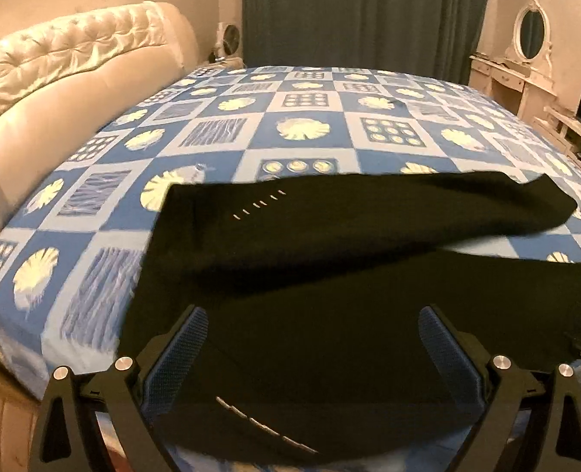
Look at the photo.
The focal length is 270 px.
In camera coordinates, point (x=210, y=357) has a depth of 221 mm.
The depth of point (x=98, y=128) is 752 mm.
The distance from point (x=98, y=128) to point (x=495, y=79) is 3183 mm.
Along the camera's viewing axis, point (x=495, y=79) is 1717 mm out.
